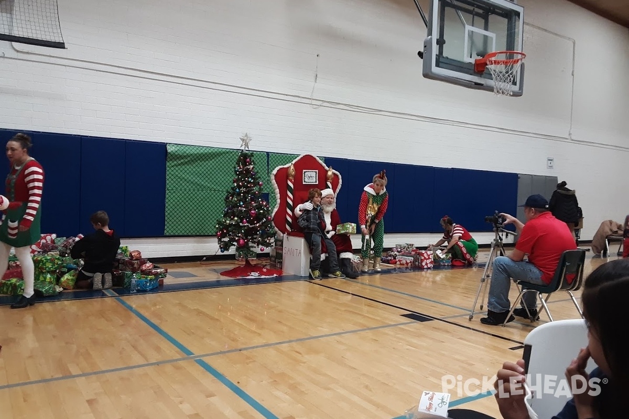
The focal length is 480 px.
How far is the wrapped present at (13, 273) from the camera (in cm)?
559.4
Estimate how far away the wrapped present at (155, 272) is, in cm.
617.2
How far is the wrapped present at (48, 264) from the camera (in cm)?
545.7
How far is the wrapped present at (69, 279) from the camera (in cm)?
565.6
